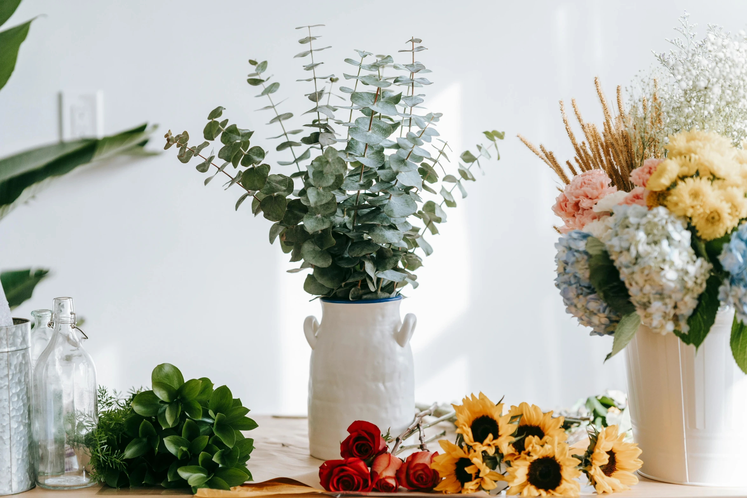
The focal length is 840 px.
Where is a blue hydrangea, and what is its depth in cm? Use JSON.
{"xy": [581, 285], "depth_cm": 110.5}
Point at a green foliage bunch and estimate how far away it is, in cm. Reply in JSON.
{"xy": [346, 174], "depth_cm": 130.1}
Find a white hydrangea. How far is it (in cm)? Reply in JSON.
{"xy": [656, 265], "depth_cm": 101.4}
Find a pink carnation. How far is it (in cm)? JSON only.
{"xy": [582, 199], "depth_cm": 121.1}
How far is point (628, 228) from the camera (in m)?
1.043
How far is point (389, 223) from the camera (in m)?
1.267
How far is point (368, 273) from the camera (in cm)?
127.3
